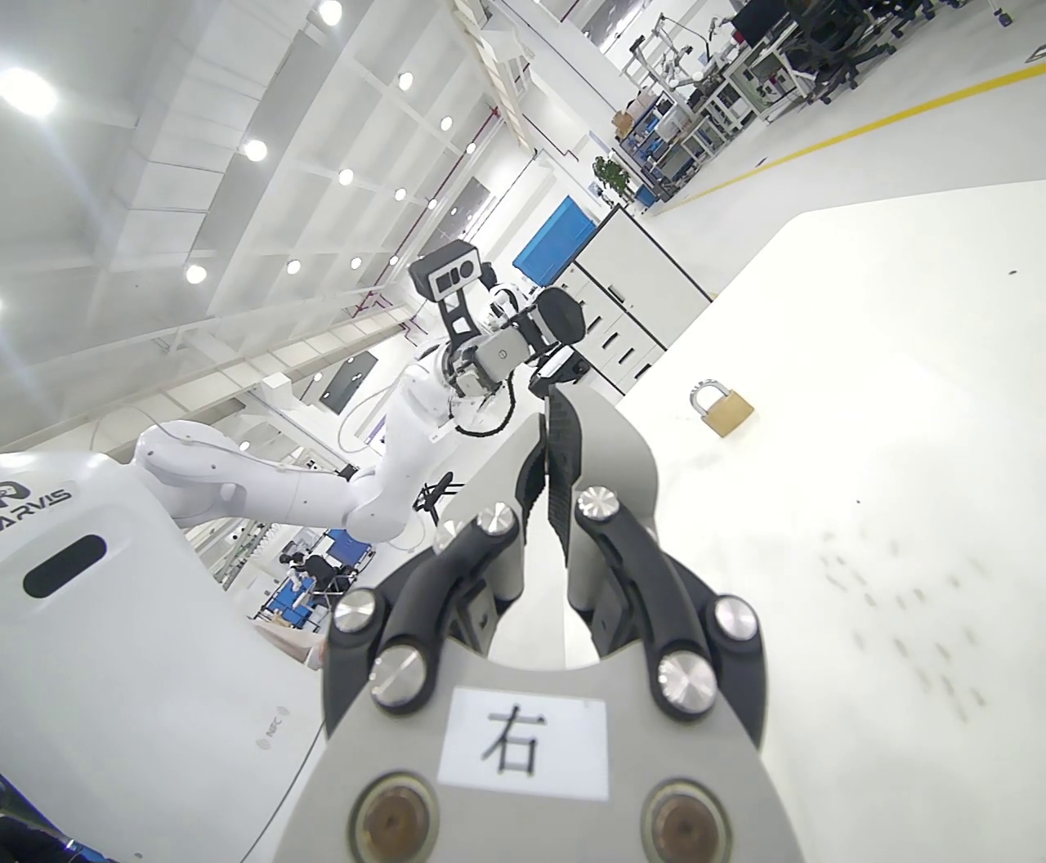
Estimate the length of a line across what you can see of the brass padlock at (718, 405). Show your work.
True span: about 4.2 cm
Endpoints: (702, 421), (733, 391)
Apparent span = sqrt((733 - 702)^2 + (421 - 391)^2) = 43 px
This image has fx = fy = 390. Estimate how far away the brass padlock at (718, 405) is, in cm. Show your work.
Distance from the camera = focal length * true span / apparent span = 390 * 4.2 / 43 = 38.1 cm
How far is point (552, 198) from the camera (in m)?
6.010
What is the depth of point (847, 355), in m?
0.333
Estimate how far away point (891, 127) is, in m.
2.050
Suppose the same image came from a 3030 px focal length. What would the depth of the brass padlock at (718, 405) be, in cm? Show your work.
Distance from the camera = focal length * true span / apparent span = 3030 * 4.2 / 43 = 296.0 cm
